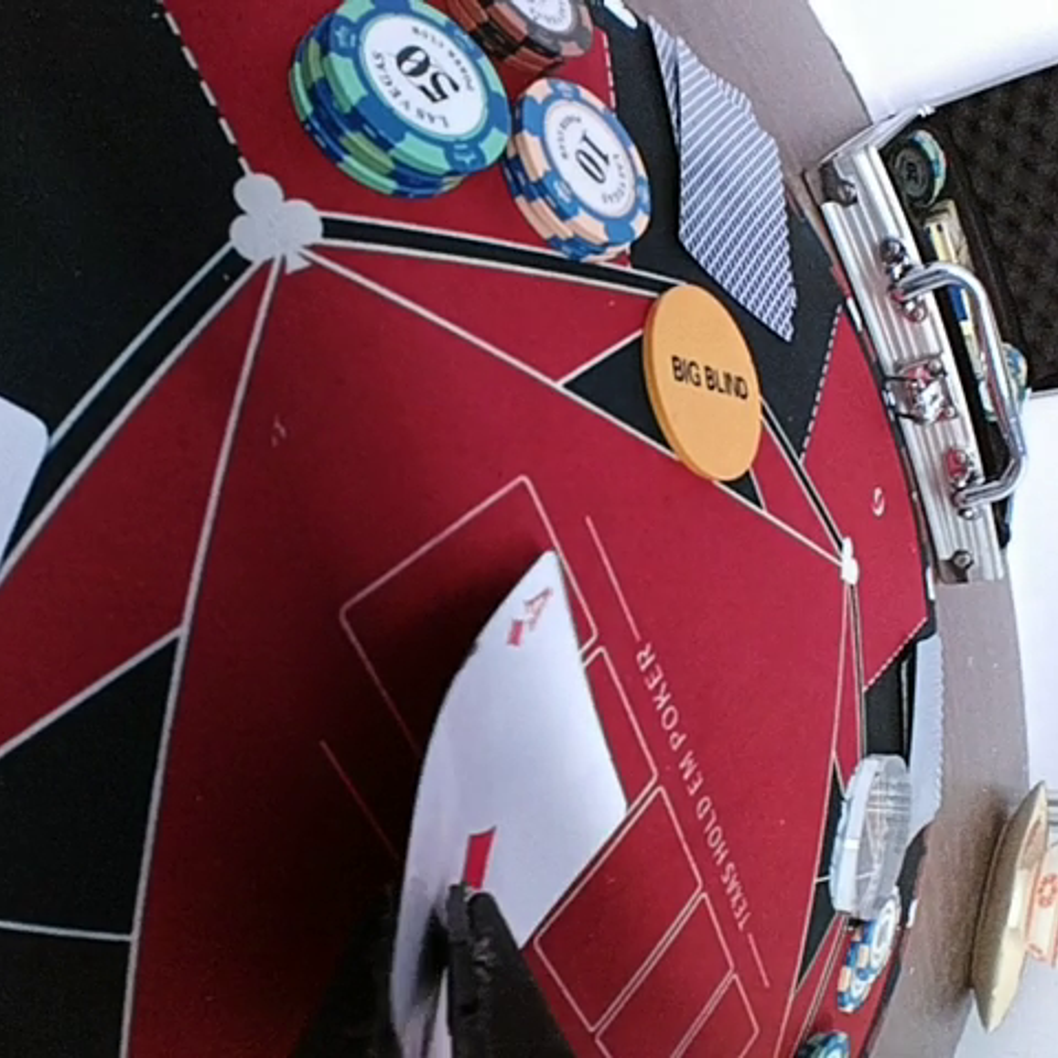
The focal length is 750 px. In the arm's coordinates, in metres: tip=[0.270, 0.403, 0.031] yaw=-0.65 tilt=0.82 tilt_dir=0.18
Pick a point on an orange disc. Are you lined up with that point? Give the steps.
Orange disc: at (702, 375)
Where the gripper would land if it went straight down: (433, 922)
Gap right in the picture ≈ 0.089 m
Gap up in the picture ≈ 0.098 m
Picture right, in the arm's axes = (cos(yaw), sin(yaw)) = (cos(-0.65), sin(-0.65)) = (0.796, -0.605)
Picture up, in the arm's axes = (-sin(yaw), cos(yaw)) = (0.605, 0.796)
Move = gap right × picture right + gap up × picture up = 0.089 × (0.796, -0.605) + 0.098 × (0.605, 0.796) = (0.130, 0.024) m
Target = tip + move = (0.270, 0.403) + (0.130, 0.024) = (0.400, 0.427) m
Distance to move = √(0.130² + 0.024²) = 0.132 m
Lined up (within 0.02 m)? 0.132 ≥ 0.02, so no
